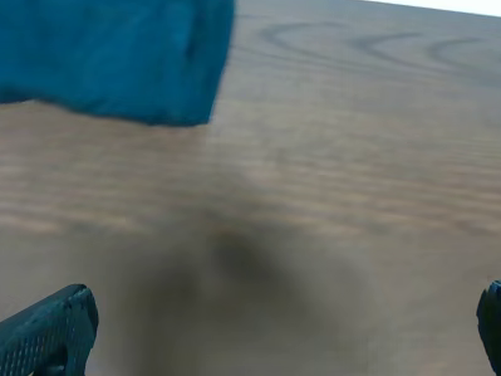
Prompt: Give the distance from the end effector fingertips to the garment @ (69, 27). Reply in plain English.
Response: Measured at the fingertips, my distance to the garment is 37.9 centimeters.

